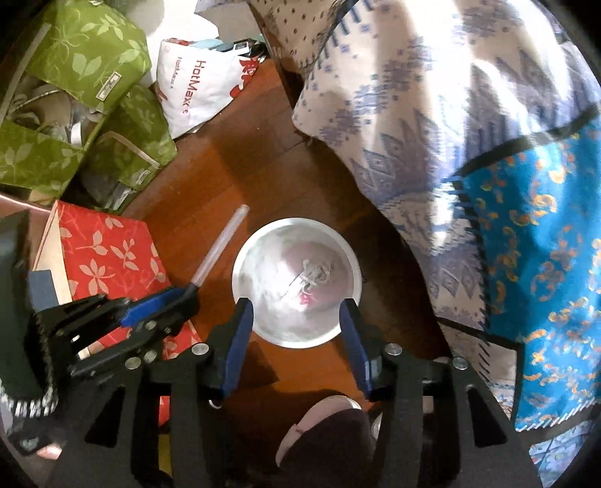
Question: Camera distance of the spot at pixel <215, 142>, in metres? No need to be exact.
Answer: 0.57 metres from the camera.

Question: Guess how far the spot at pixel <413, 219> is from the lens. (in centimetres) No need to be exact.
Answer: The depth is 14 centimetres.

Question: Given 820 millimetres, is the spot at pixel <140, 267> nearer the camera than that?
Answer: Yes

